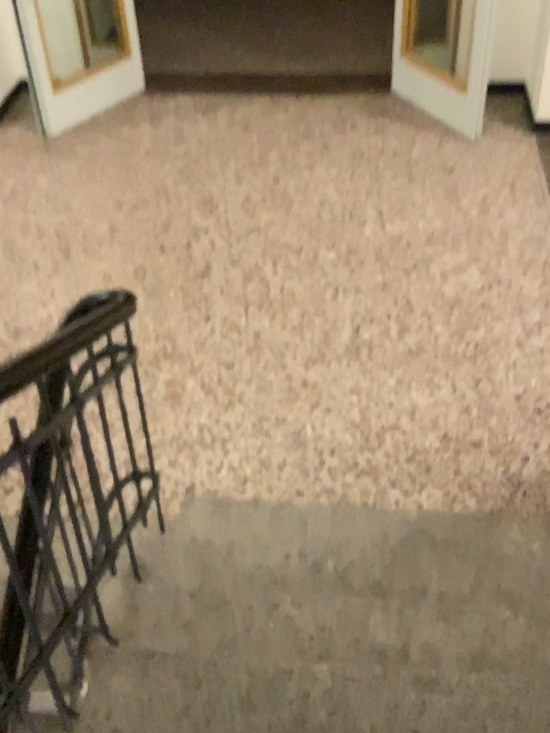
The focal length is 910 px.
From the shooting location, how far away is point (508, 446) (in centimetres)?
360

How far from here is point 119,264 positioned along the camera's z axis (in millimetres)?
4698

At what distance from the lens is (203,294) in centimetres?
449

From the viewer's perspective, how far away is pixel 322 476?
3.51 metres

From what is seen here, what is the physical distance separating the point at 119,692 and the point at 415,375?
2.16 m

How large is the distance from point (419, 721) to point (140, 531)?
123 cm

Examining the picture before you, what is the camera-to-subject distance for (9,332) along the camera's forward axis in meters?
4.30

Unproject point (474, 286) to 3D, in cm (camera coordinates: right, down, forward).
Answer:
(98, -39, 446)

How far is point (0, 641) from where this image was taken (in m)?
2.28

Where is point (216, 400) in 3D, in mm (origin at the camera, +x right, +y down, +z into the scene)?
(-250, 144, 3906)

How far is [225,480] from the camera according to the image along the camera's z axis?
348 centimetres

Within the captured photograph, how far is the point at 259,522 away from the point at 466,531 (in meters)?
0.69

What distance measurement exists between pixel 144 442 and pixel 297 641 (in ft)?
2.18

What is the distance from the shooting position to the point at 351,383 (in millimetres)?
3954

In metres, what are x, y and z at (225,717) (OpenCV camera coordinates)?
(-0.11, 0.79, 2.08)

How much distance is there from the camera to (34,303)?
445 cm
